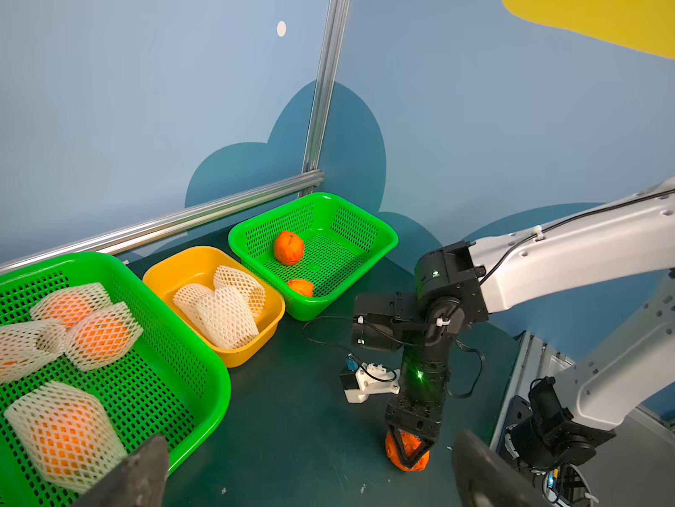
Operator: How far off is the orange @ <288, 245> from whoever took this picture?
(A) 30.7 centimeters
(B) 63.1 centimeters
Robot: (B) 63.1 centimeters
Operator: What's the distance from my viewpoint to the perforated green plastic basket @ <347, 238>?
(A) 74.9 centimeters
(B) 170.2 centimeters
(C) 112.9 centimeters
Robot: (A) 74.9 centimeters
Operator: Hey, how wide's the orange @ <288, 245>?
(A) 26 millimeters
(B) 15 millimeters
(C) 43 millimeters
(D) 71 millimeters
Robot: (D) 71 millimeters
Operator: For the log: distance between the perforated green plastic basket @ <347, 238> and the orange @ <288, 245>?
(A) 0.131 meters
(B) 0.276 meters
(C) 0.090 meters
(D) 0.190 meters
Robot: (D) 0.190 meters
